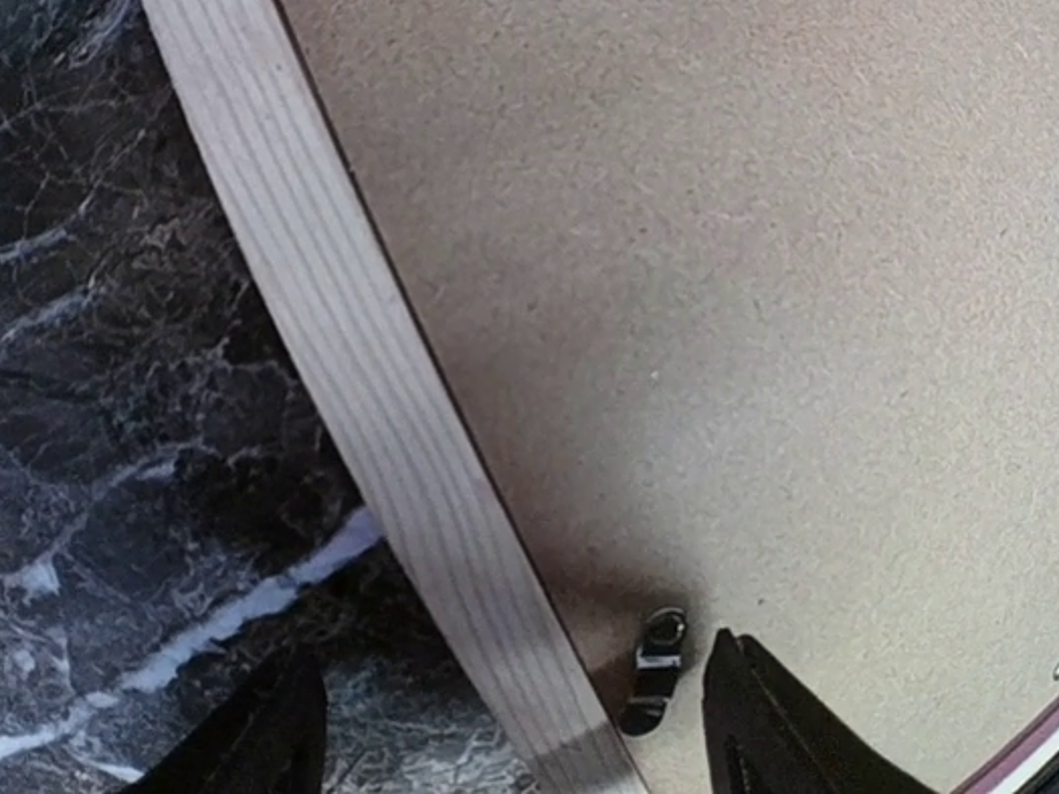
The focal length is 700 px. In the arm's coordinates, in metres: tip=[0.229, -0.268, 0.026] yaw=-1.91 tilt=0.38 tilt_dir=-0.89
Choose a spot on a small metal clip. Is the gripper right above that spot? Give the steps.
Small metal clip: pixel (659, 653)
Going straight down, the gripper lands at: (516, 679)
Gap right in the picture ≈ 0.023 m
Gap up in the picture ≈ 0.000 m
Picture right, in the arm's axes = (cos(yaw), sin(yaw)) = (cos(-1.91), sin(-1.91)) = (-0.333, -0.943)
Picture up, in the arm's axes = (-sin(yaw), cos(yaw)) = (0.943, -0.333)
Move = gap right × picture right + gap up × picture up = 0.023 × (-0.333, -0.943) + 0.000 × (0.943, -0.333) = (-0.008, -0.022) m
Goal = tip + move = (0.229, -0.268) + (-0.008, -0.022) = (0.221, -0.290) m
Length of the move = √((-0.008)² + (-0.022)²) = 0.023 m
Lined up (within 0.02 m)? 0.023 ≥ 0.02, so no
